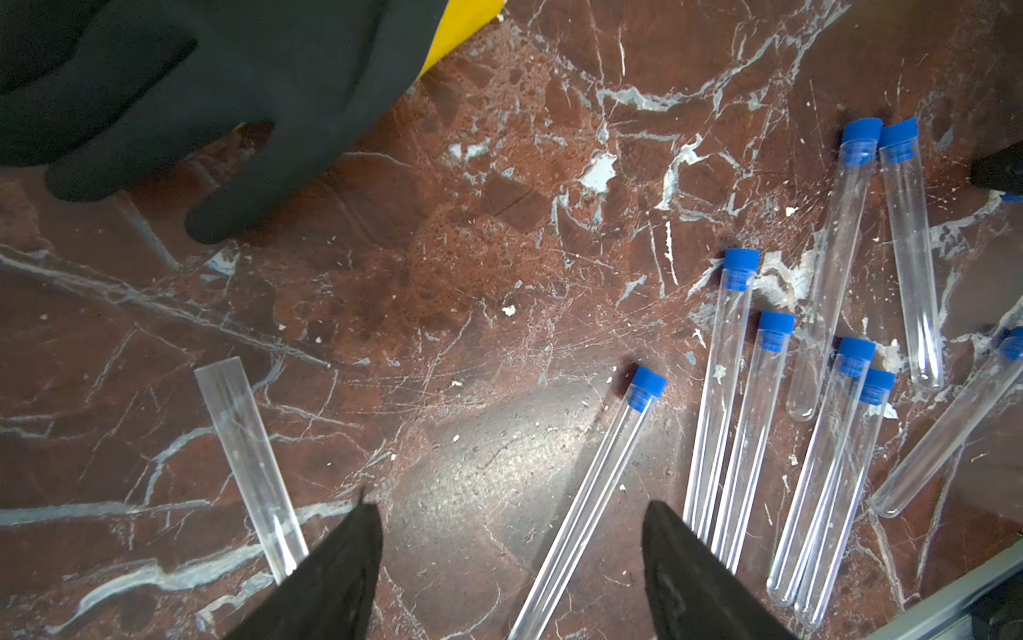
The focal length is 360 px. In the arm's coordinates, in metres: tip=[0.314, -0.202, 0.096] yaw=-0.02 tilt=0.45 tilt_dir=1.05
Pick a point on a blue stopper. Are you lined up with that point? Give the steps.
Blue stopper: at (879, 383)
Spot straight below the gripper: (471, 414)
Offset right in the picture ≈ 0.244 m
Offset up in the picture ≈ 0.004 m
Picture right, in the arm's axes = (cos(yaw), sin(yaw)) = (cos(-0.02), sin(-0.02)) = (1.000, -0.020)
Picture up, in the arm's axes = (-sin(yaw), cos(yaw)) = (0.020, 1.000)
Move = offset right * picture right + offset up * picture up = 0.244 * (1.000, -0.020) + 0.004 * (0.020, 1.000) = (0.244, -0.001) m
Target = tip + move = (0.314, -0.202) + (0.244, -0.001) = (0.558, -0.203) m
Distance to move = sqrt(0.244^2 + (-0.001)^2) = 0.244 m
Lined up (within 0.02 m)? 0.244 >= 0.02, so no
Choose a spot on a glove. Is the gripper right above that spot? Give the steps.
Glove: at (172, 70)
Spot straight below the gripper: (471, 414)
Offset right in the picture ≈ -0.100 m
Offset up in the picture ≈ 0.124 m
Picture right, in the arm's axes = (cos(yaw), sin(yaw)) = (cos(-0.02), sin(-0.02)) = (1.000, -0.020)
Picture up, in the arm's axes = (-sin(yaw), cos(yaw)) = (0.020, 1.000)
Move = offset right * picture right + offset up * picture up = -0.100 * (1.000, -0.020) + 0.124 * (0.020, 1.000) = (-0.098, 0.126) m
Target = tip + move = (0.314, -0.202) + (-0.098, 0.126) = (0.216, -0.076) m
Distance to move = sqrt((-0.098)^2 + 0.126^2) = 0.160 m
Lined up (within 0.02 m)? 0.160 >= 0.02, so no
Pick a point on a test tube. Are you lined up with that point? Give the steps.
Test tube: at (836, 245)
Spot straight below the gripper: (471, 414)
Offset right in the picture ≈ 0.212 m
Offset up in the picture ≈ 0.080 m
Picture right, in the arm's axes = (cos(yaw), sin(yaw)) = (cos(-0.02), sin(-0.02)) = (1.000, -0.020)
Picture up, in the arm's axes = (-sin(yaw), cos(yaw)) = (0.020, 1.000)
Move = offset right * picture right + offset up * picture up = 0.212 * (1.000, -0.020) + 0.080 * (0.020, 1.000) = (0.214, 0.076) m
Target = tip + move = (0.314, -0.202) + (0.214, 0.076) = (0.528, -0.126) m
Distance to move = sqrt(0.214^2 + 0.076^2) = 0.227 m
Lined up (within 0.02 m)? 0.227 >= 0.02, so no
